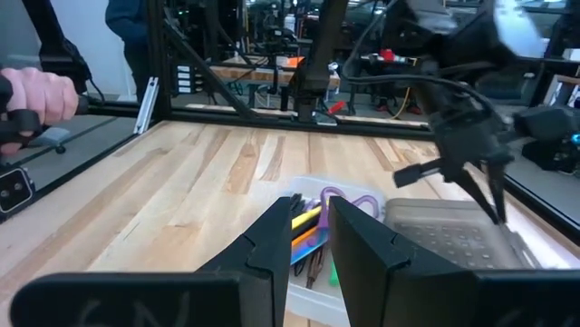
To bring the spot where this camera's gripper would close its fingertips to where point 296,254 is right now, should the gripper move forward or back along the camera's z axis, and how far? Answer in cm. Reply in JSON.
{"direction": "forward", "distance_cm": 19.8}

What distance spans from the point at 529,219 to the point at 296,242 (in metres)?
0.37

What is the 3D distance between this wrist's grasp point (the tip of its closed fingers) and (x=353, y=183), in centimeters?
40.5

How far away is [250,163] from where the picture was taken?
56.4 centimetres

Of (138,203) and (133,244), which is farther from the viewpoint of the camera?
(138,203)

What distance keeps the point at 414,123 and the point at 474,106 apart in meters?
0.48

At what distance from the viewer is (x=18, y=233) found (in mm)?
342

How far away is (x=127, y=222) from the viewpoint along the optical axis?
37.4cm

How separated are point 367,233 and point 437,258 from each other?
0.02 m

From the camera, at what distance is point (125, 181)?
1.552 ft

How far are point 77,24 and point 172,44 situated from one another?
3.11 meters

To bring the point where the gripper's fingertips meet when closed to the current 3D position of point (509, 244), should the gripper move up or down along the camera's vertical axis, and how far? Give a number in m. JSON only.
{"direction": "down", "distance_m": 0.077}

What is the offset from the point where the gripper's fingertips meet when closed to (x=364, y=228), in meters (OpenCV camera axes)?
(0.010, -0.001, -0.030)

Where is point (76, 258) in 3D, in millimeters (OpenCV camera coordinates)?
(-229, 100, 312)

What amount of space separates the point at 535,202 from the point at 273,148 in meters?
0.47

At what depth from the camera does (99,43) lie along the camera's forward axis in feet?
9.83

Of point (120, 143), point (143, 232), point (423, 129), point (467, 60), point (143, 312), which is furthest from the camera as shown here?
point (423, 129)

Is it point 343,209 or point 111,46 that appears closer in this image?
point 343,209

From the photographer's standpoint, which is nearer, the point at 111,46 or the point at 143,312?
the point at 143,312

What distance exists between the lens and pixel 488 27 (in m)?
0.28

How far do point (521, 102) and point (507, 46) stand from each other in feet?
12.36

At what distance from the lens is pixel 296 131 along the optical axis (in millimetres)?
762

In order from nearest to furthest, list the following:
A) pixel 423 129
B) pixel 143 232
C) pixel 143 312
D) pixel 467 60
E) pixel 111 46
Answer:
pixel 143 312
pixel 467 60
pixel 143 232
pixel 423 129
pixel 111 46

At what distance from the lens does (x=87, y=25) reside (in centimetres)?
293.6

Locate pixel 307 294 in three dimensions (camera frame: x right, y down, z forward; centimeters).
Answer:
(1.5, 11.2, 25.3)

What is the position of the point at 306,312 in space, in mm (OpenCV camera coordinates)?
(15, 131, 260)

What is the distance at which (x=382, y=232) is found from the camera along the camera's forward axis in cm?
7.6
